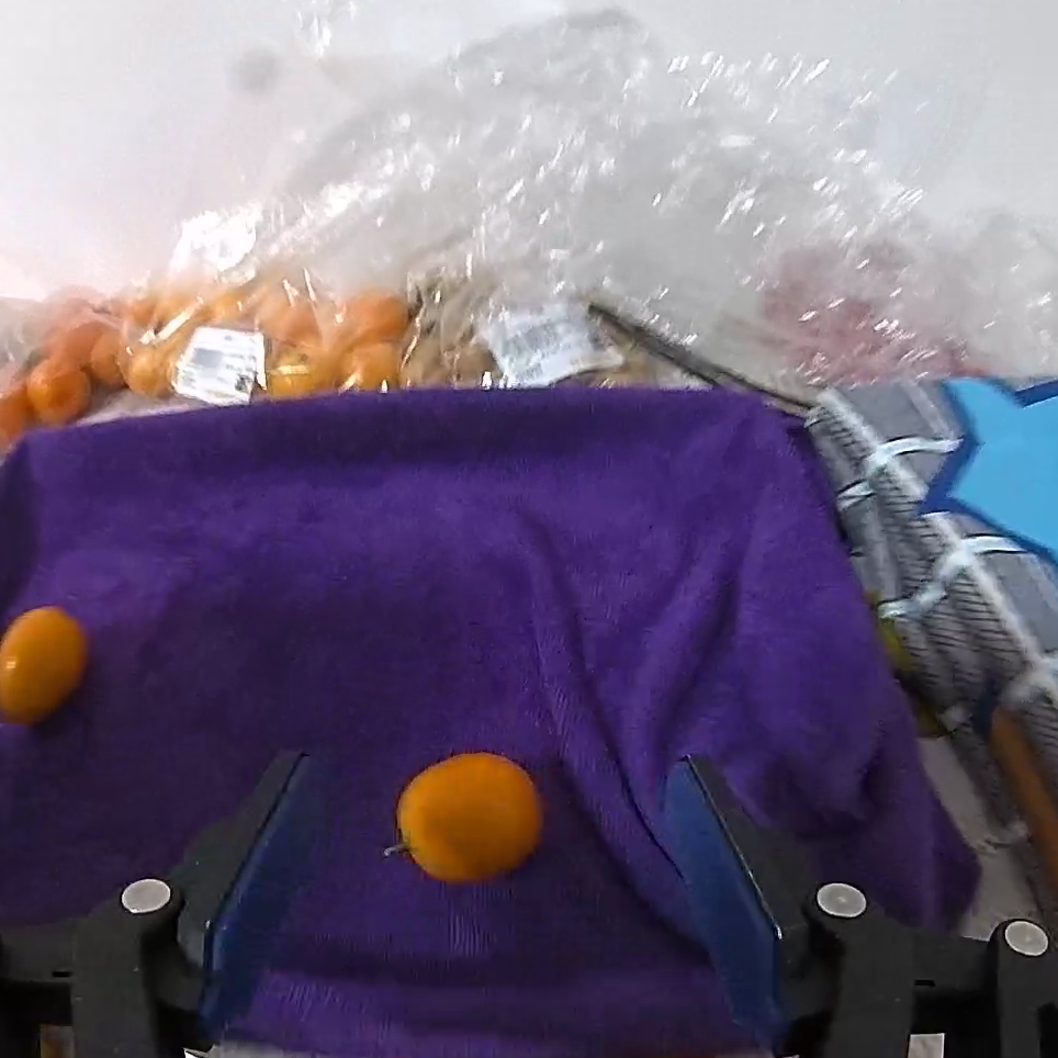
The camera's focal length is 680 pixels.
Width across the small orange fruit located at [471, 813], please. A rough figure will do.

4 centimetres

